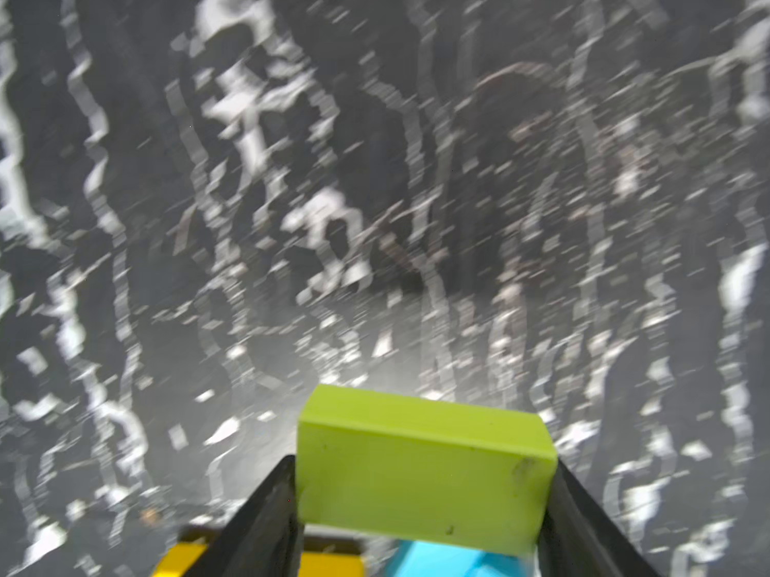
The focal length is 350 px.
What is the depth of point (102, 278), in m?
0.149
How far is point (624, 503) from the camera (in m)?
0.168
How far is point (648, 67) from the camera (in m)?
0.146
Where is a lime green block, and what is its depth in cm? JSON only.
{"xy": [410, 468], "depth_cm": 7.6}
